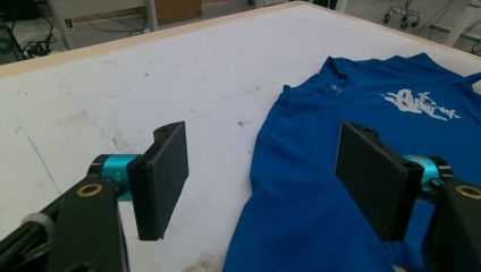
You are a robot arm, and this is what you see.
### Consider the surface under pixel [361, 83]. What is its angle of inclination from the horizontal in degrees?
Approx. 7°

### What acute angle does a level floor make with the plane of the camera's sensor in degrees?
Approx. 49°

